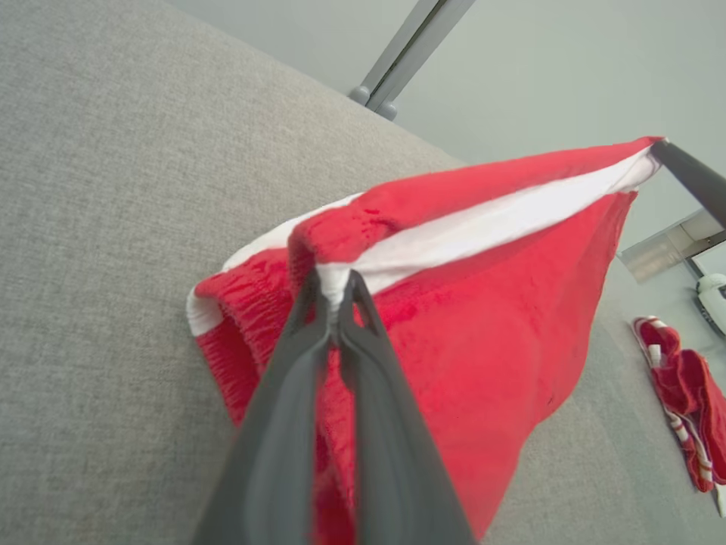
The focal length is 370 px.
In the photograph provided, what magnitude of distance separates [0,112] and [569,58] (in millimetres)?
883

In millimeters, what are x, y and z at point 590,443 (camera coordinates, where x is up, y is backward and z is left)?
(-119, -272, -158)

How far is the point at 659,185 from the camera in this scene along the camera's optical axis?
102.3 cm

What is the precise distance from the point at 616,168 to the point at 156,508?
0.302 metres

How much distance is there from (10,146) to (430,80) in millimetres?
737

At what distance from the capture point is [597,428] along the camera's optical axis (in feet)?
0.945

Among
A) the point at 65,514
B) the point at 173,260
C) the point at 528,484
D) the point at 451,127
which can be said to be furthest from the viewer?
the point at 451,127

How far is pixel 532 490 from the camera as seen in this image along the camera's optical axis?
0.216 m

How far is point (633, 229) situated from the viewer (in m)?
1.161

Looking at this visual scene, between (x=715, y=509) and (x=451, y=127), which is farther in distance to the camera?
(x=451, y=127)

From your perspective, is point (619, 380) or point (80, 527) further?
point (619, 380)

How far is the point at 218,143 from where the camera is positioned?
0.652 feet

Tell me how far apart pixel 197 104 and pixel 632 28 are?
849 mm

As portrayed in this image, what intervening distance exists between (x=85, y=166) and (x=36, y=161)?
17 mm

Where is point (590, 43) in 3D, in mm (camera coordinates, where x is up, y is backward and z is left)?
(432, -710, -429)

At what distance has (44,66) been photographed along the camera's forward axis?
0.514 feet

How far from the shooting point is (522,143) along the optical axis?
0.889 m

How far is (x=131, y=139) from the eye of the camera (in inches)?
6.49

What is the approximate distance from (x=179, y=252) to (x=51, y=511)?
97mm

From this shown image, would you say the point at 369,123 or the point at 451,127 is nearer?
the point at 369,123

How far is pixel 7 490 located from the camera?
8.9 cm

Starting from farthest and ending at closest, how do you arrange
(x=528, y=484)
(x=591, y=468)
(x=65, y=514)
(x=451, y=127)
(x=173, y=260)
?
(x=451, y=127)
(x=591, y=468)
(x=528, y=484)
(x=173, y=260)
(x=65, y=514)

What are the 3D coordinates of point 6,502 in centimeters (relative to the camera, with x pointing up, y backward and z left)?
(-6.3, -8.8, 9.7)
